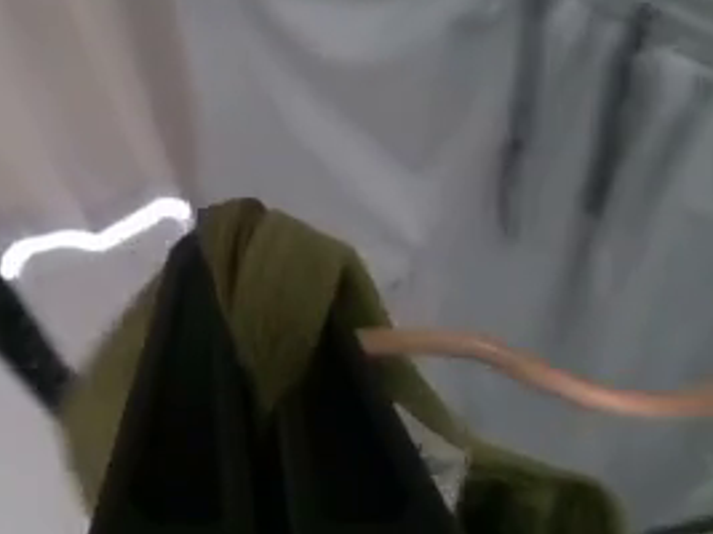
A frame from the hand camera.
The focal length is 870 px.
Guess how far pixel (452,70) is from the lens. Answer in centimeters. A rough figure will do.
52 centimeters or so.

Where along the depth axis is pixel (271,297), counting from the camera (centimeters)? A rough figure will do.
I'd say 10 centimeters.

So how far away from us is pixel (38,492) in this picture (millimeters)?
Around 1265 millimeters.

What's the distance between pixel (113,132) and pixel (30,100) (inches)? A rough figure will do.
Approximately 6 inches.

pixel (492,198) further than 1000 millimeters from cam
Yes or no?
no

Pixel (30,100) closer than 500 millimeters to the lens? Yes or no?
no

